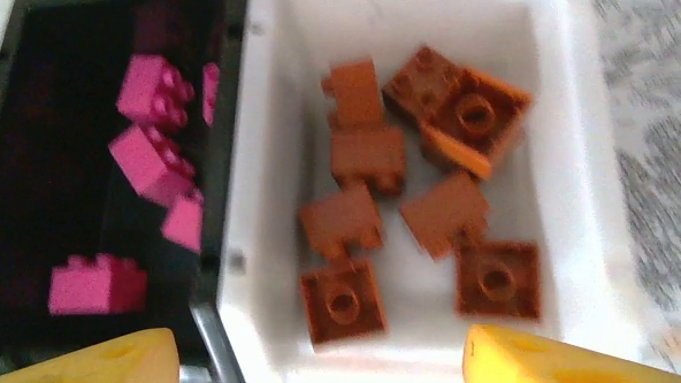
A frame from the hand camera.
How far should the pink lego located at (107,285) move left/right, up/down and forward/back, in the camera's frame, to reach where the black container located at (45,197) is? 3.5cm left, then 4.0cm up, then 1.0cm forward.
If the gripper were moved 20cm forward, would its fingertips stop short of the orange-brown brick located at (339,293)? Answer yes or no. No.
From the camera's view, compared with the orange-brown brick located at (339,293), is the pink lego located at (107,285) right or left? Left.
